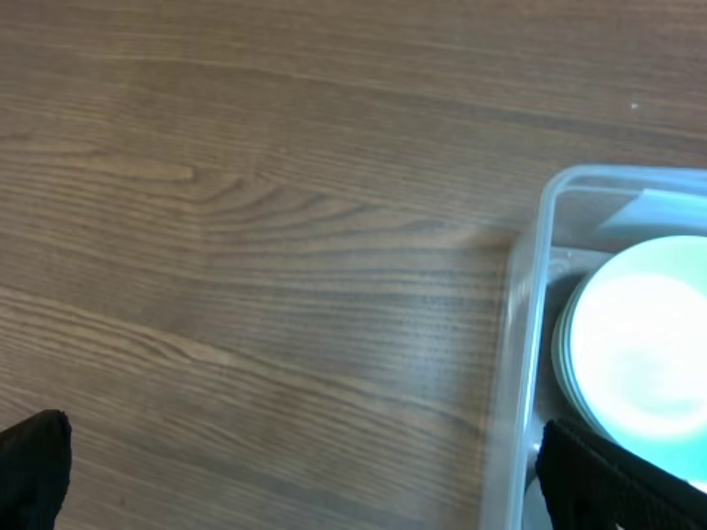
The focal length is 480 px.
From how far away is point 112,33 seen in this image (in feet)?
1.254

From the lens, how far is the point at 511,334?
1.022ft

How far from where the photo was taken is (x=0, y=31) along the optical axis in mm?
388

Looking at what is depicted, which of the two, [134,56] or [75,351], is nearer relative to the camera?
[75,351]

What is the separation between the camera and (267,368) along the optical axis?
320 mm

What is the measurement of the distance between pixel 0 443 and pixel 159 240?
0.944 ft

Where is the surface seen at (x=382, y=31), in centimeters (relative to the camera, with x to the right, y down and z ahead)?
(2.1, -18.0, 37.2)

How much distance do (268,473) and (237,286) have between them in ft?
0.413

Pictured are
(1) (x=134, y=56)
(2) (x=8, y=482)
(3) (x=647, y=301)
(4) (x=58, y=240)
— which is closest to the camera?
(2) (x=8, y=482)

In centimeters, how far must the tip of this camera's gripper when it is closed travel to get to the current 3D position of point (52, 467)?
4.8

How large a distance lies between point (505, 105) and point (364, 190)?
0.119m

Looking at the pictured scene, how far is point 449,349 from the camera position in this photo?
0.319 metres

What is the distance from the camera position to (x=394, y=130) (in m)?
0.354

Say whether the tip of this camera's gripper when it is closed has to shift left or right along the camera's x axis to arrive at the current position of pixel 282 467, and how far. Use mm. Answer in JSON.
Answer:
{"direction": "left", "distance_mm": 37}

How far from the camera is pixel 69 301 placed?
0.334 metres

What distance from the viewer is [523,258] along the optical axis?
0.307 meters

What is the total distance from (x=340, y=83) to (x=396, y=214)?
11.2cm

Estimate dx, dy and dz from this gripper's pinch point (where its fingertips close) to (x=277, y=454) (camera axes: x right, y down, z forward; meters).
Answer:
(-0.040, 0.089, 0.213)

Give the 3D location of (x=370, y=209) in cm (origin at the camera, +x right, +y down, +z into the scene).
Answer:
(1.1, -3.9, 34.1)

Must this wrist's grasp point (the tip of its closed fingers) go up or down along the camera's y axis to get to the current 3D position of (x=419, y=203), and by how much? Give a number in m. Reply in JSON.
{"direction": "up", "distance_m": 0.077}

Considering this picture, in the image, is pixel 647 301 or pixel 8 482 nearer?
pixel 8 482

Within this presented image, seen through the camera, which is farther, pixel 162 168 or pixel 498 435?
pixel 162 168

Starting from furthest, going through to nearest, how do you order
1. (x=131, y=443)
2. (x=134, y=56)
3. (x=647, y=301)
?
(x=134, y=56)
(x=131, y=443)
(x=647, y=301)

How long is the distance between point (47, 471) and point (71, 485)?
285 millimetres

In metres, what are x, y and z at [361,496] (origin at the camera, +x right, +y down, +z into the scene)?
(0.004, 0.146, 0.301)

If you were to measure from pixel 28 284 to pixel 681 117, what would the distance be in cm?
48.2

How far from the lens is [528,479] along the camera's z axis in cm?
29.5
